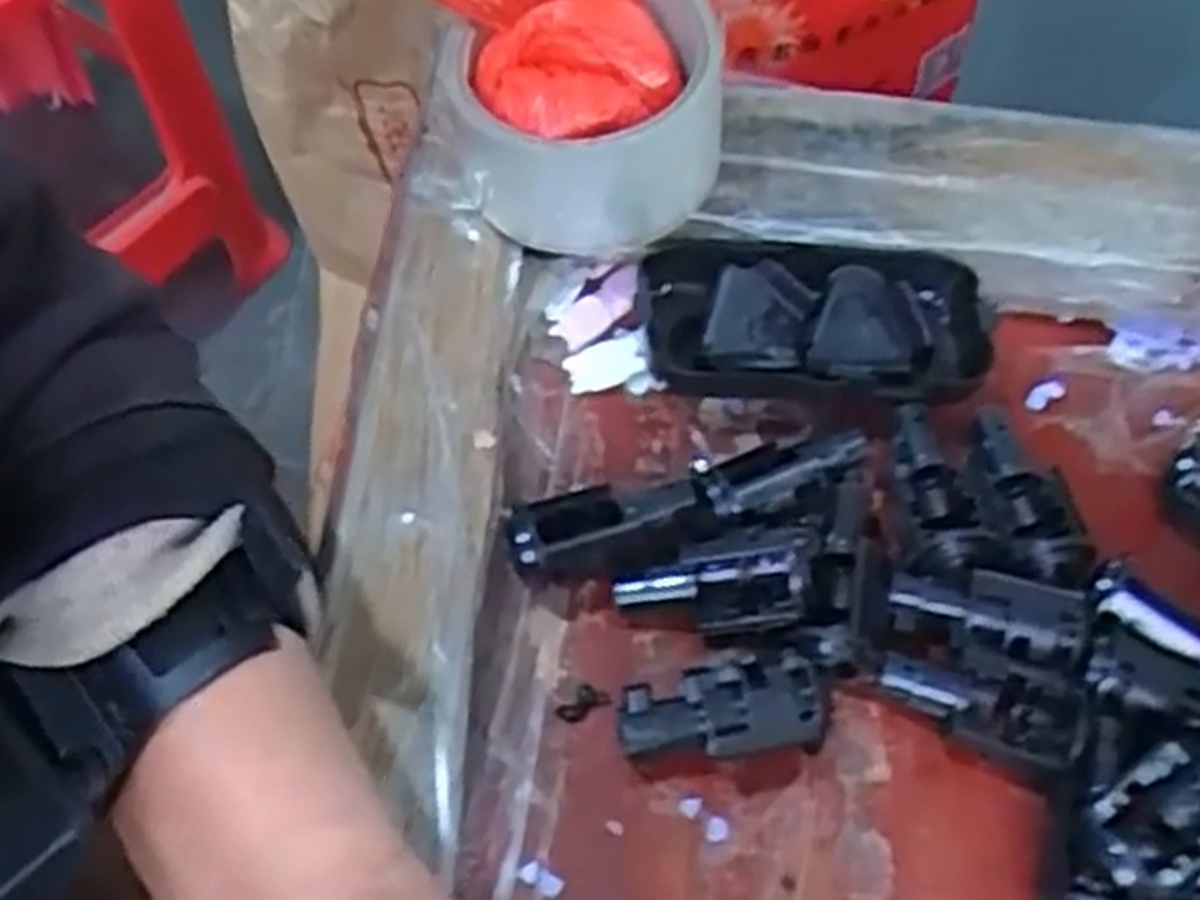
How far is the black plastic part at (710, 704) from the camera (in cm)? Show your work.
Edge pixels: (617, 714), (827, 698)
Real size ~ 5.5 cm
Size in pixels = sqrt((827 - 617)**2 + (714 - 698)**2) = 211 px
Focal length ~ 1240 px
Distance = focal length * real size / size in pixels = 1240 * 5.5 / 211 = 32.3 cm
